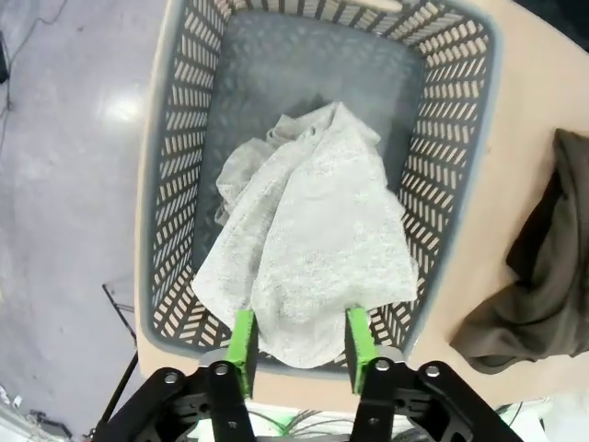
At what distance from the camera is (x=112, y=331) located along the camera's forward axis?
144.0 cm

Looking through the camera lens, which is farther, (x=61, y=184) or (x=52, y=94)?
(x=61, y=184)

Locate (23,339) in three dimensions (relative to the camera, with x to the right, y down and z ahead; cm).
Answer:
(-168.0, 73.4, 148.0)

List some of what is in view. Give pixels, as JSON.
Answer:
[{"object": "grey cloth", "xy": [318, 230]}]

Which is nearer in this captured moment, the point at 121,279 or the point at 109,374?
the point at 121,279

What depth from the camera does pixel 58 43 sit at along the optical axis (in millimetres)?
1007

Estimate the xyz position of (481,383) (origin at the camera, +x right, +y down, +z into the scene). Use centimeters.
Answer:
(31.4, 26.9, 44.3)

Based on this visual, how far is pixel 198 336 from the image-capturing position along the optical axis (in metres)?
0.264

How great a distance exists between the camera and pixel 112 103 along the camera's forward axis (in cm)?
110.8

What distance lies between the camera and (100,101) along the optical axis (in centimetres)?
110.3

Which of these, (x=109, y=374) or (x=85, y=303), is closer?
(x=85, y=303)

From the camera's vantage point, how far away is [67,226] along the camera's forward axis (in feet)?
4.140

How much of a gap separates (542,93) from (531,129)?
2.01 inches

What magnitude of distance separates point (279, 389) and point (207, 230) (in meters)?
0.251

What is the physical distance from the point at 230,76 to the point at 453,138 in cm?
21.0

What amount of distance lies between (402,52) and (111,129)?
1199 millimetres

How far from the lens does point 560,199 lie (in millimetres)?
298

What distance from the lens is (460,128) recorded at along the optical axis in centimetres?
22.5
